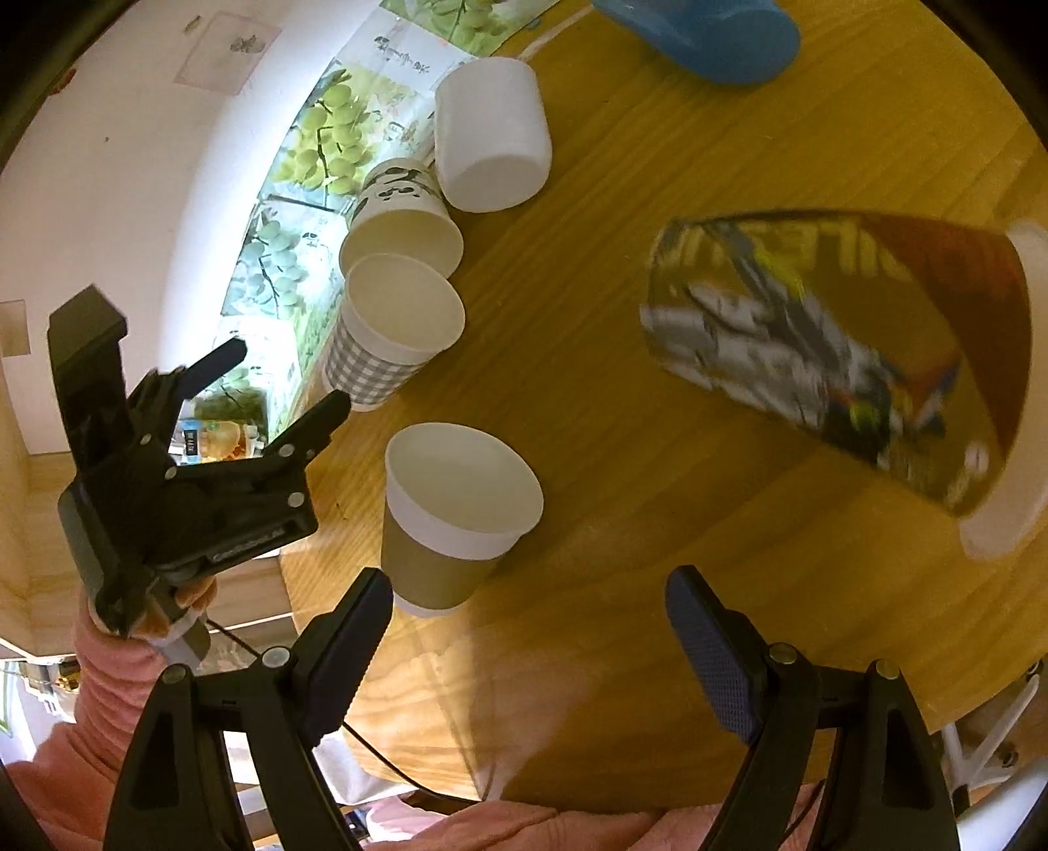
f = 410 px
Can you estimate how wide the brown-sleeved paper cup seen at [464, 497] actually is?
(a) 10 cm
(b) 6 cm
b
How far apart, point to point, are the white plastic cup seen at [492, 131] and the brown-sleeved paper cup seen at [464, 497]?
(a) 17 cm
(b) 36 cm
a
